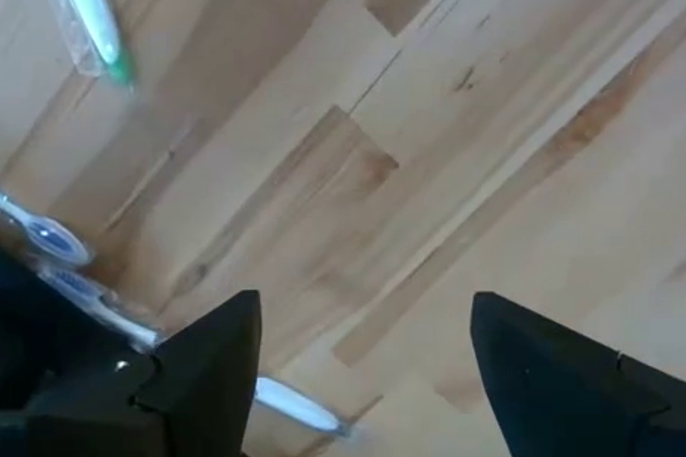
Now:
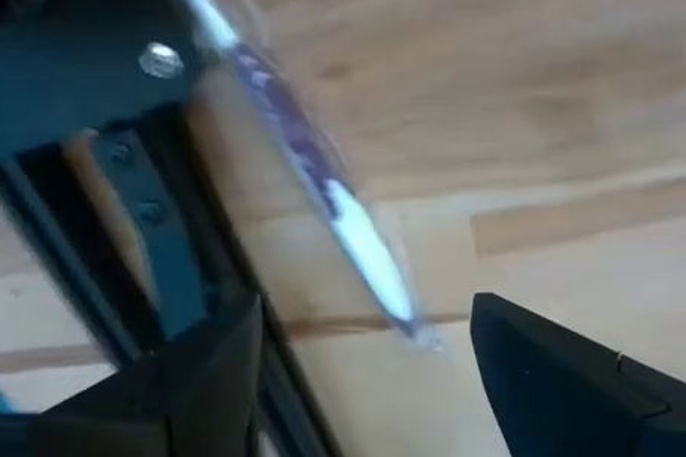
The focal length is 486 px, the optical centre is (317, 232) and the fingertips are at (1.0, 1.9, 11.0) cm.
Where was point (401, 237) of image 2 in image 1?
[302, 383]
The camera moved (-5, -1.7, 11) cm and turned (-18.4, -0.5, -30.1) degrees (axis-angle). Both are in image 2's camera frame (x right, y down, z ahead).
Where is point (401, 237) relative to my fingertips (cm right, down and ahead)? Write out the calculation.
Match in image 1: (302, 383)
Lens distortion: small
Corrected for the turn = (302, 383) rotated by (18.4, 0.5, 30.1) degrees = (275, 204)
Shift in x = 275 − 401 = -126 px
Pixels from centre = 275 − 317 = -42 px
Depth = (focal length × move right − pixels from centre × move ahead) / shift = (486 × (-5) − (-42) × 11) / (-126) = (-2430 − (-462)) / (-126) = -1968 / (-126) = 15.6 cm
Right of the camera = (x − centre x) × depth / focal length = (401 − 317) × 15.6 / 486 = 2.7 cm
Down from the camera = (y − centre y) × depth / focal length = (237 − 232) × 15.6 / 486 = 0.2 cm
From the fingertips = (right, down, depth) − fingertips = (2.7, 0.2, 15.6) − (1.0, 1.9, 11.0) = (1.7, -1.7, 4.6) cm
Would the fingertips close on that exact spot? no
